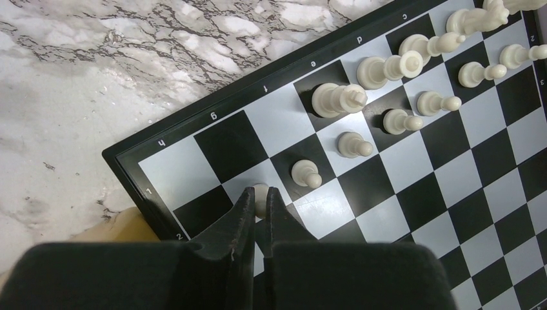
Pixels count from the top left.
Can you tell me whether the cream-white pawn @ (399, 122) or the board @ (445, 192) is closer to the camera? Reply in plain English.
Comparing how far the cream-white pawn @ (399, 122) and the board @ (445, 192) are from the camera, the nearer is the cream-white pawn.

